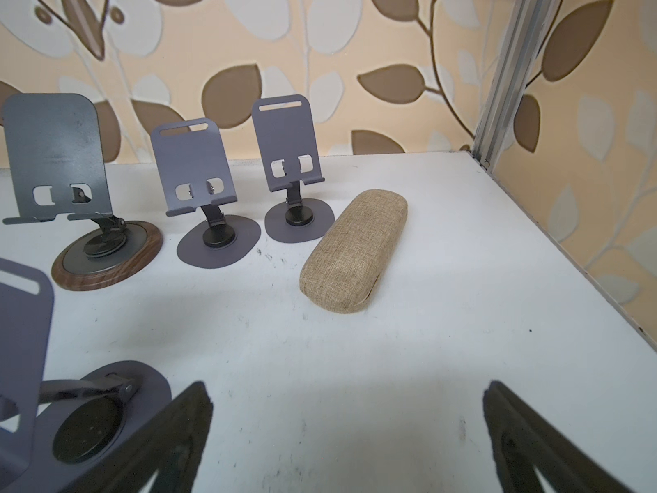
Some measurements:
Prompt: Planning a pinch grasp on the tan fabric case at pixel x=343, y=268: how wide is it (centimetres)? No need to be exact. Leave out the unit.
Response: 6

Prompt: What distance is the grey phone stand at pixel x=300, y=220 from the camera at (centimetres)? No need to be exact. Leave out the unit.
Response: 32

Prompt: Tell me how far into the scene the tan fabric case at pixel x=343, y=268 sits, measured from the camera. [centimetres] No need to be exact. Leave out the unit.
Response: 23

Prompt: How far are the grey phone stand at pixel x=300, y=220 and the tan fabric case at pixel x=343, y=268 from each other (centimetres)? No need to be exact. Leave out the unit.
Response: 12

